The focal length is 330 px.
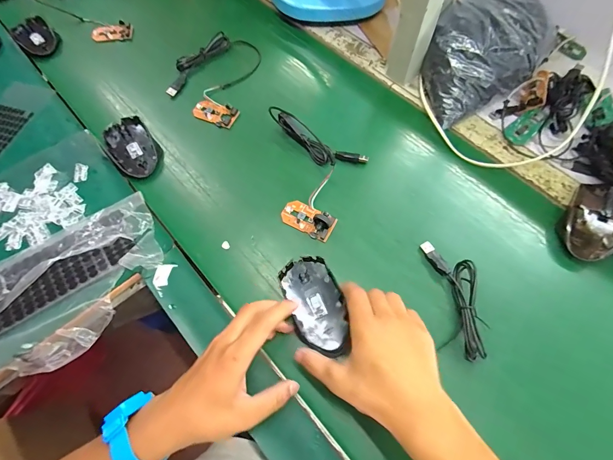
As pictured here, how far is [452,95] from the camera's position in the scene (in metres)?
0.476

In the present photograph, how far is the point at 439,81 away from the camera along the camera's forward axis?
483 mm

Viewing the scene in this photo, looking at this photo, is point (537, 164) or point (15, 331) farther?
point (537, 164)

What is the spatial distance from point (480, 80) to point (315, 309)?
39.5 cm

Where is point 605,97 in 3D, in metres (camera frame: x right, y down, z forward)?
(0.438, -0.194, 0.481)

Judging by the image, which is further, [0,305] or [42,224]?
[42,224]

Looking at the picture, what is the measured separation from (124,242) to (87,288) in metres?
0.065

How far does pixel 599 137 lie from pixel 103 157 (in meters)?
0.699

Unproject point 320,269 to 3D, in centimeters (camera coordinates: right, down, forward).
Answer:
(1.7, 4.7, 39.6)

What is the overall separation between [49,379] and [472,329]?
1046mm

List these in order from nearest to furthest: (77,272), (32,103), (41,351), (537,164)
(41,351)
(77,272)
(537,164)
(32,103)

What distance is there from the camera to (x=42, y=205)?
42.9 centimetres

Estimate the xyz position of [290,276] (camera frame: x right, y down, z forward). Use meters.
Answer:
(-0.019, 0.055, 0.390)

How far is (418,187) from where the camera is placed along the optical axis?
0.448 m

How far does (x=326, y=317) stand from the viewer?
1.210 feet

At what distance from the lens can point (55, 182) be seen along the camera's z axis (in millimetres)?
443

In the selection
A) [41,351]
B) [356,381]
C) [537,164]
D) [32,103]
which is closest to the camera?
[356,381]

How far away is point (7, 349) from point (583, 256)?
65.6 centimetres

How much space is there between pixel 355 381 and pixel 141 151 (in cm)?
42.4

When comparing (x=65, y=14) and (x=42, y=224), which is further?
(x=65, y=14)

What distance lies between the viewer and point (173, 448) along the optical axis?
268 millimetres

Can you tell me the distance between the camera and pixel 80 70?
0.608m

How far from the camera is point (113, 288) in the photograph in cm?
38.3
